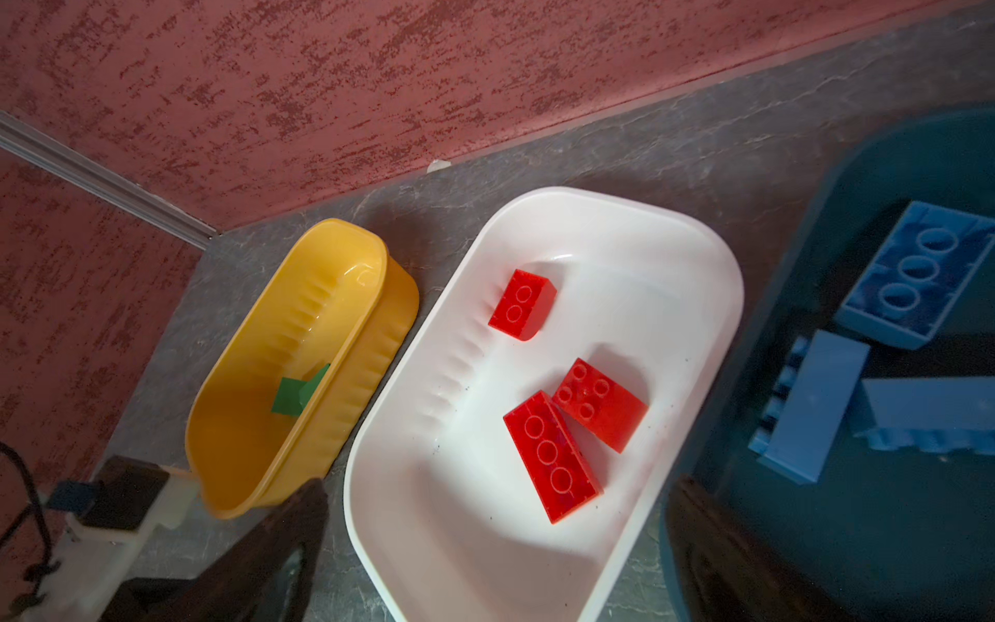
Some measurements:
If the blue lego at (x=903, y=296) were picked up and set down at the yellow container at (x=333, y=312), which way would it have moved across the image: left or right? Left
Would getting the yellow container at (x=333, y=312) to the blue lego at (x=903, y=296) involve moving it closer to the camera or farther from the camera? Closer
